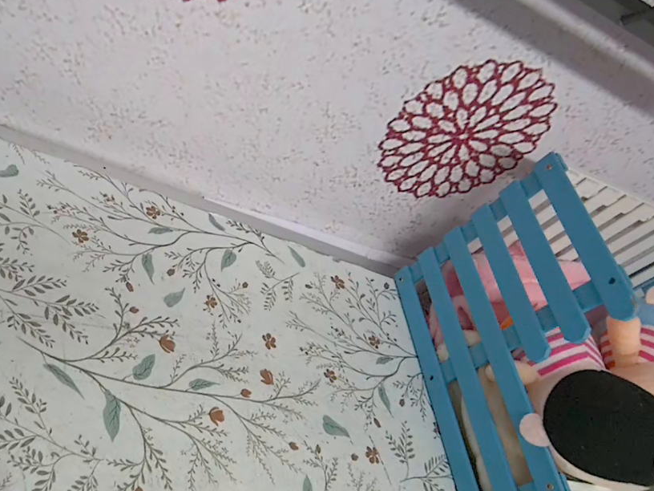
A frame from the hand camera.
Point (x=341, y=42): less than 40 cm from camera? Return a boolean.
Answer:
False
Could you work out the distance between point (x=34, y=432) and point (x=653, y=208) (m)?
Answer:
0.676 m.
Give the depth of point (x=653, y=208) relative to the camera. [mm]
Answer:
715 mm.
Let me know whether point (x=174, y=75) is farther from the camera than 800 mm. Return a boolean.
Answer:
False
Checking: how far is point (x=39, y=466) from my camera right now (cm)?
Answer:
34.2 cm.
